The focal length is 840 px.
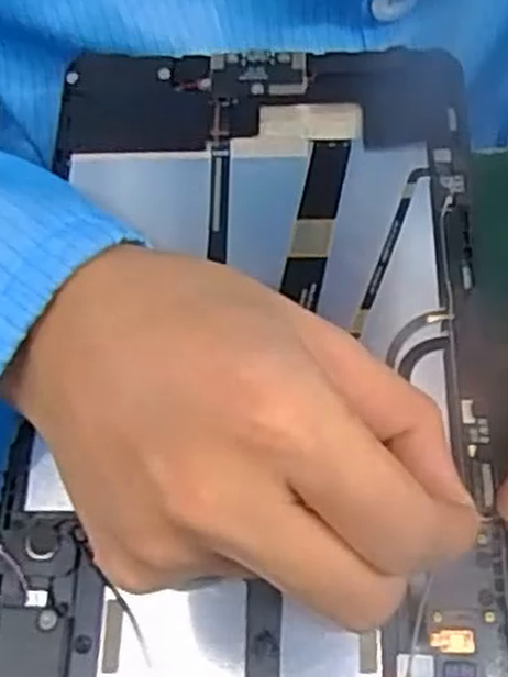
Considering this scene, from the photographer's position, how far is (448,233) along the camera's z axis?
28.9 cm

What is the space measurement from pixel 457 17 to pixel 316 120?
10.2 centimetres

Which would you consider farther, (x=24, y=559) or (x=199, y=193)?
(x=199, y=193)

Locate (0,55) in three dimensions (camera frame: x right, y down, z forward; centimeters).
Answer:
(-10.7, -11.9, 35.4)

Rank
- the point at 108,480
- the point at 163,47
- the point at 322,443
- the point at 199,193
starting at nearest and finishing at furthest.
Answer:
the point at 322,443 → the point at 108,480 → the point at 199,193 → the point at 163,47

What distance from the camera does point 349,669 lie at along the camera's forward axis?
242 millimetres

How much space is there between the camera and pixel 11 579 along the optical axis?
258 millimetres

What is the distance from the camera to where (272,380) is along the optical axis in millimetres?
195

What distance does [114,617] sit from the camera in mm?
256

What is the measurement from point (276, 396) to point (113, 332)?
5.1 centimetres

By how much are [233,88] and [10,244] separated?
12.2 cm

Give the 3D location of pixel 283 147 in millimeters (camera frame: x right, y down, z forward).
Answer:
(11, -71, 309)

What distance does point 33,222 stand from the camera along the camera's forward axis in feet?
0.783

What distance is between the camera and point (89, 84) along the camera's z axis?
0.325 meters

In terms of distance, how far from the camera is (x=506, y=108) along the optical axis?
375mm

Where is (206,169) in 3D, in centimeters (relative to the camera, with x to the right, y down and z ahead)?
(-1.8, -6.2, 30.9)

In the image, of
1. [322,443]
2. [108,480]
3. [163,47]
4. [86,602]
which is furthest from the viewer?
[163,47]

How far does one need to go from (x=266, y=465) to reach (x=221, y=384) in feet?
0.069

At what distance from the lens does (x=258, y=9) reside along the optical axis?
353 millimetres

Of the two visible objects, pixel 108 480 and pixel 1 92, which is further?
pixel 1 92

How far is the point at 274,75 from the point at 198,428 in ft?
0.574

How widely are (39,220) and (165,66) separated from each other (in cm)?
11.3
